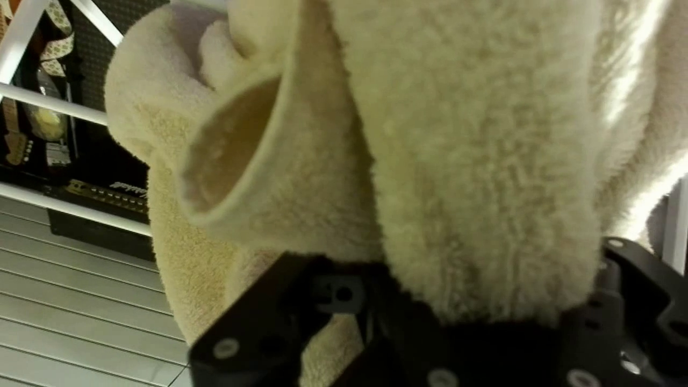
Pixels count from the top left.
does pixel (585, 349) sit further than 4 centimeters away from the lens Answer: Yes.
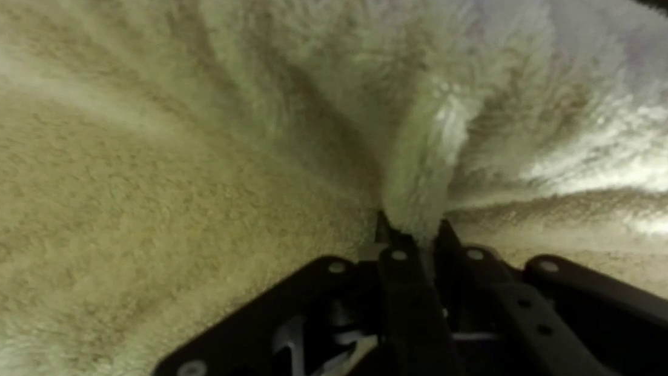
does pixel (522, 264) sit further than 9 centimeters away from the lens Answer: Yes.
